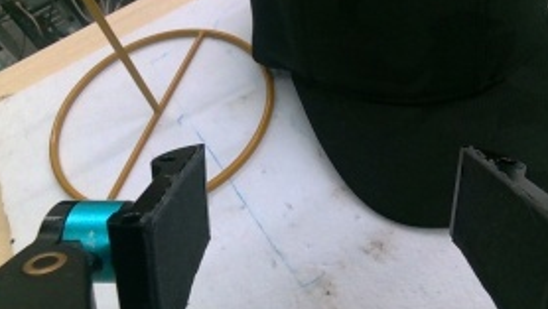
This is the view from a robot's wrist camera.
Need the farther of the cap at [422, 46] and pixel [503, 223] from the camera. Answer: cap at [422, 46]
